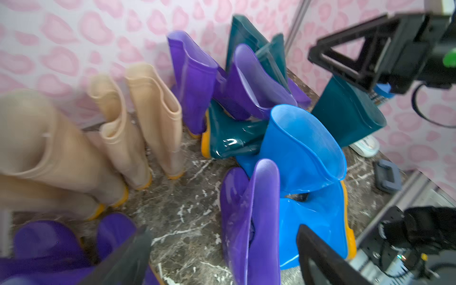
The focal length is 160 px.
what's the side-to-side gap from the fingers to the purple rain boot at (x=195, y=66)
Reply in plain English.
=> The horizontal offset in the image from the tool tip to the purple rain boot at (x=195, y=66) is 58 mm left.
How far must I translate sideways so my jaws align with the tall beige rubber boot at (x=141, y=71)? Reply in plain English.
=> Measured left/right from the fingertips, the tall beige rubber boot at (x=141, y=71) sits 160 mm left.
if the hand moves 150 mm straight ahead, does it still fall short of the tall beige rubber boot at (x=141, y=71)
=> Yep.
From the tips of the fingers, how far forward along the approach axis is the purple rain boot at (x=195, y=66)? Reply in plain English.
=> The gripper's remaining advance to be level with the purple rain boot at (x=195, y=66) is 309 mm.
